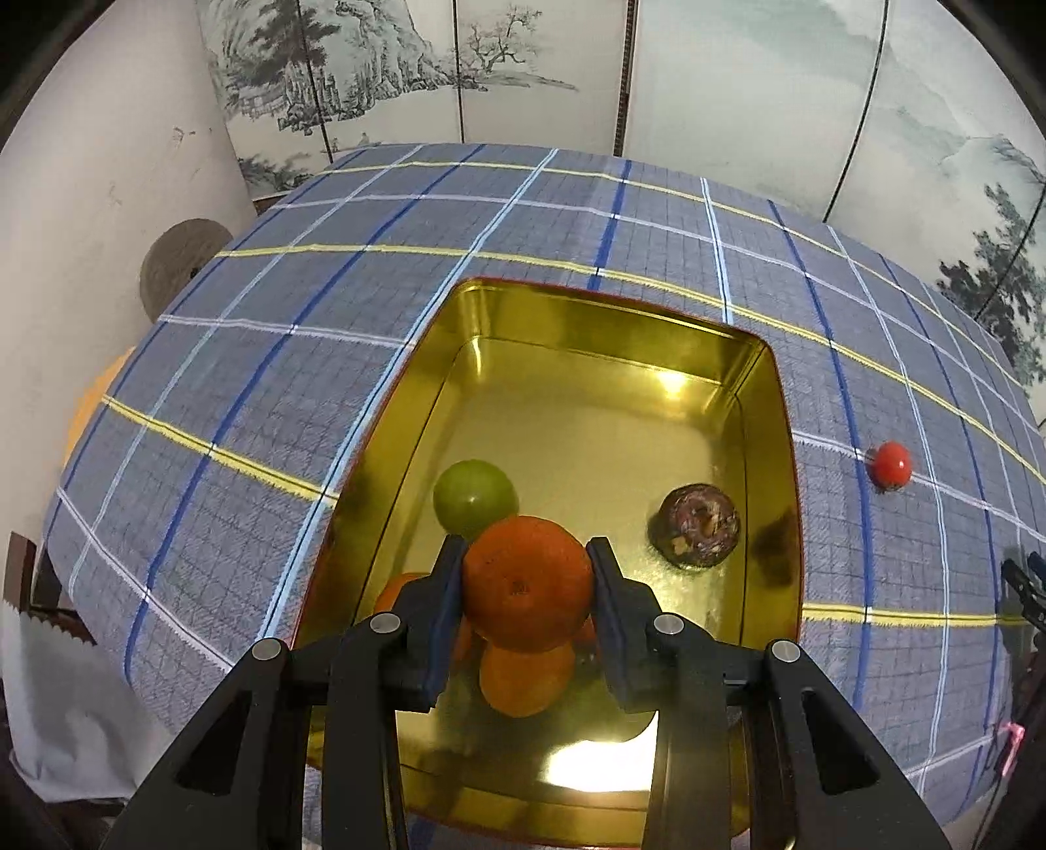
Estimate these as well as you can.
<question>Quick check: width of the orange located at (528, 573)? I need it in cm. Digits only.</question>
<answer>3.3</answer>
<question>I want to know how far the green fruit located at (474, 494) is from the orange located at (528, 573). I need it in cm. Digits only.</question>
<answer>6.6</answer>
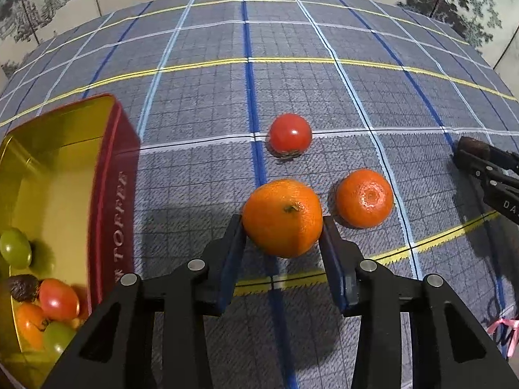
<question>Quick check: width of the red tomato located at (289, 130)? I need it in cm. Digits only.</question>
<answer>3.0</answer>
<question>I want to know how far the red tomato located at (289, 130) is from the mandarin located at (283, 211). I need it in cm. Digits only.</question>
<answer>7.1</answer>
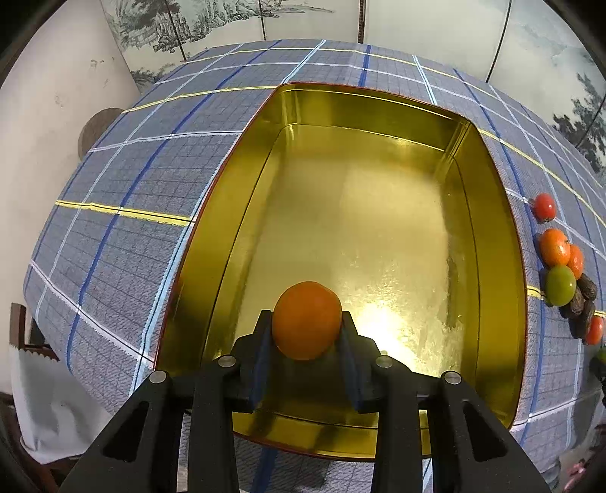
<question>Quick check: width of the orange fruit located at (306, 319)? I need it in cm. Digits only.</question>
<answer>3.2</answer>
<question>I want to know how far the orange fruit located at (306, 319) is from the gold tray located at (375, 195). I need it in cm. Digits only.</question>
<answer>11.1</answer>
